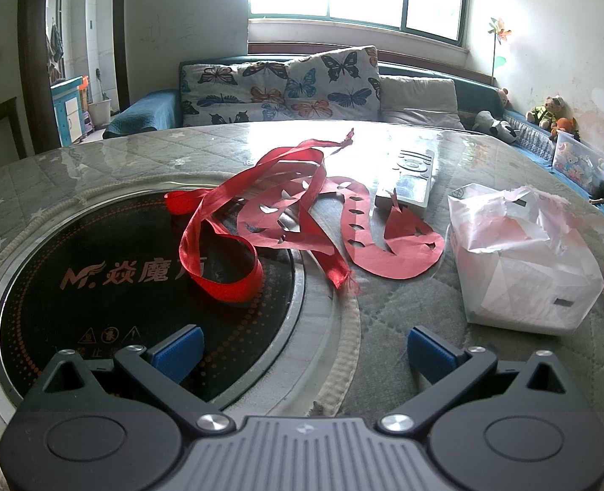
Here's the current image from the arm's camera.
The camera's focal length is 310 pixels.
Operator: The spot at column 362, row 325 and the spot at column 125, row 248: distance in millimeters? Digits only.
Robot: 171
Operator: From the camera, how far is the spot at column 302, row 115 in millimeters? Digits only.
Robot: 1532
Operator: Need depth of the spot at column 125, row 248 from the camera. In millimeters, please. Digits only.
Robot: 203
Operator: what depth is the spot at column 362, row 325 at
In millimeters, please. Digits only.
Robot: 155
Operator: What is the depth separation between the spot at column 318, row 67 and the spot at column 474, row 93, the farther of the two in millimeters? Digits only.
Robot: 267
